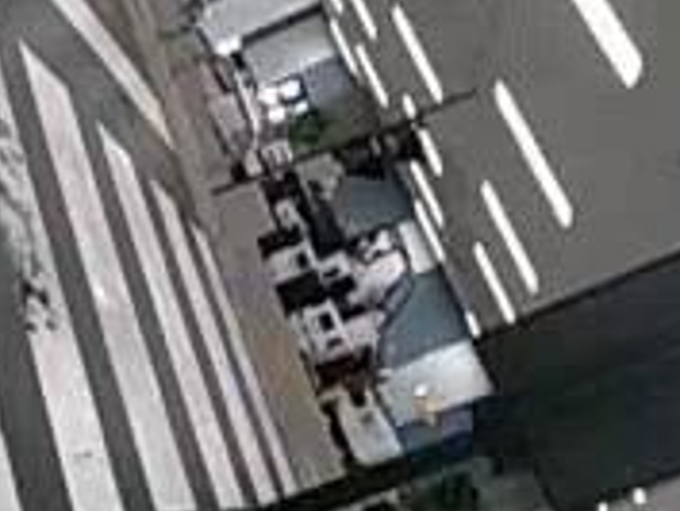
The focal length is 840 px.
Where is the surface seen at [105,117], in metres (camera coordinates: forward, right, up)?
(4.855, -1.411, 0.834)

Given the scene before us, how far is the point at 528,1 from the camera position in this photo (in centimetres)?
544.4

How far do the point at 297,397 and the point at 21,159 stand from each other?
4794mm

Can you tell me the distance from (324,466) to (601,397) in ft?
20.25

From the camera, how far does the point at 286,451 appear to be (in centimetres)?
662.8

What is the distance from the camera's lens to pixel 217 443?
4.42m

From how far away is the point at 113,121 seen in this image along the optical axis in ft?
16.38

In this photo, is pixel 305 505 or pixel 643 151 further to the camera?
pixel 643 151

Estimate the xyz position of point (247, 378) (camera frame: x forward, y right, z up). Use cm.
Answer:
(619.6, -70.0, -91.3)

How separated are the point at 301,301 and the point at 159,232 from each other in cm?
474.8

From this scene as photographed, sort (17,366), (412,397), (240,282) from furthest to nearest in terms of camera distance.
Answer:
(412,397)
(240,282)
(17,366)

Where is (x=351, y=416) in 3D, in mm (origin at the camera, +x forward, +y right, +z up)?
(9458, 87, -1790)

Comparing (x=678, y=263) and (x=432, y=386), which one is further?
(x=432, y=386)

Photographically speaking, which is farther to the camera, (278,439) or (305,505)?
(278,439)

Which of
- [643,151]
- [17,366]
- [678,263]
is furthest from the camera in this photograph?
[643,151]

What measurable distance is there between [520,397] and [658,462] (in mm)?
252

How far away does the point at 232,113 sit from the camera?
8.25 meters

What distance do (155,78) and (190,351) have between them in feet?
10.80

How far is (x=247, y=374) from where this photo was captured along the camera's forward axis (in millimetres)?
6252

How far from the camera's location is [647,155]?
15.787 feet

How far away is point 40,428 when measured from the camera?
237.0cm

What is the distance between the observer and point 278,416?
6.84 metres

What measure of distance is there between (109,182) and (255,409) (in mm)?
2318
